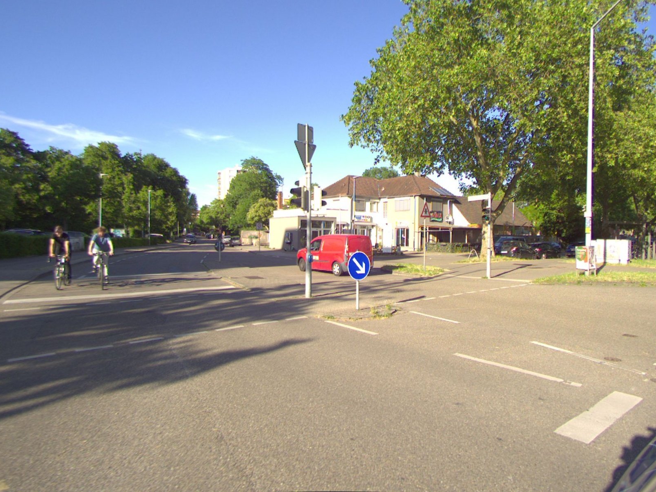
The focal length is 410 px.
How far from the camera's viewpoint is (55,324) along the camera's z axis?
23.7 feet

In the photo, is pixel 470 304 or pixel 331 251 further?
pixel 331 251

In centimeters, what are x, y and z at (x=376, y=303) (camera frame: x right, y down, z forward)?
(117, 131, 967)

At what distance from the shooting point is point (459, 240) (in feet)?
166

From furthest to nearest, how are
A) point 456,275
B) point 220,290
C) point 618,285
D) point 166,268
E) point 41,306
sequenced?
point 166,268 > point 456,275 > point 618,285 > point 220,290 > point 41,306

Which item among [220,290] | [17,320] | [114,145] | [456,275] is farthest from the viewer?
[114,145]

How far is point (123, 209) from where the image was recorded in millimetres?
46824

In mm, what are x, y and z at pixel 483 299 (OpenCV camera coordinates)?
(3934, 1311, 10215)

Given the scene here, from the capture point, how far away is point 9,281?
41.6 ft

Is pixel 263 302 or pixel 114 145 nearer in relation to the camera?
pixel 263 302

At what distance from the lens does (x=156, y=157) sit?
79.8 metres

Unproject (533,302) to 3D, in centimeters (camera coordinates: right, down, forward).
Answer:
(492, 131, 969)

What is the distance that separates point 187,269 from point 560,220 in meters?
59.9

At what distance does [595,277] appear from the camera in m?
14.8

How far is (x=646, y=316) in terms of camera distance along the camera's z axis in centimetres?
786

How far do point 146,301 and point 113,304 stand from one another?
0.70 metres

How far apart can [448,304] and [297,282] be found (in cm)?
568

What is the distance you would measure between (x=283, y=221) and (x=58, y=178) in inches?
864

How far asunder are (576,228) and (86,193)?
60.8m

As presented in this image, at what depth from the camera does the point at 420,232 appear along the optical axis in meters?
48.1

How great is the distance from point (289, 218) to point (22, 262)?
28.5m

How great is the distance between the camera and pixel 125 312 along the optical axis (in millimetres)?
8636

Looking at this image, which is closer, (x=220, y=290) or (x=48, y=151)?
(x=220, y=290)
